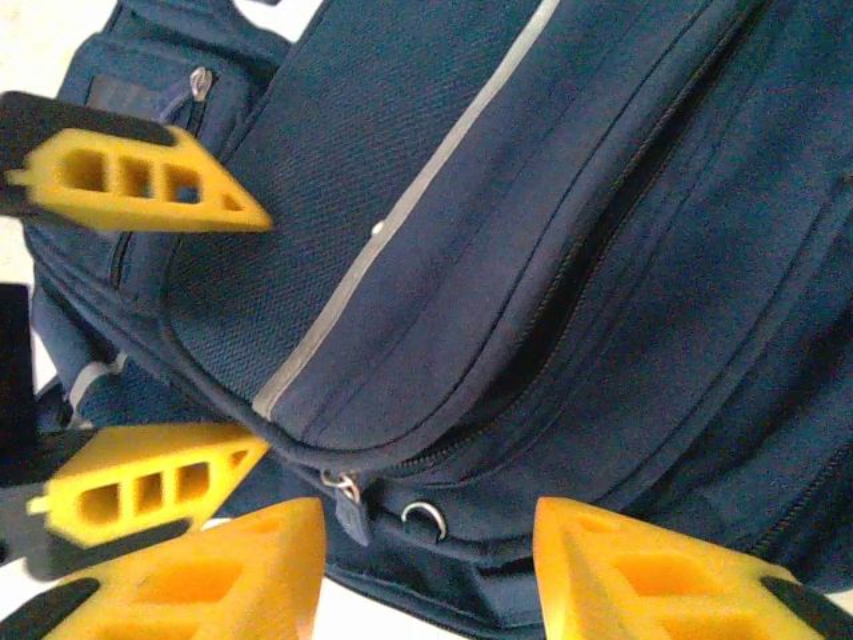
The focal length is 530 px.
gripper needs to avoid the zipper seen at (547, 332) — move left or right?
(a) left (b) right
a
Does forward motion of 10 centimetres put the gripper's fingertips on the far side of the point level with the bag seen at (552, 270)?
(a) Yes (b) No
a
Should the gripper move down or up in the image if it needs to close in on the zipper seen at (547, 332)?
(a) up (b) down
a
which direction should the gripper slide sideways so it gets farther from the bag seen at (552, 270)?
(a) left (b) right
a
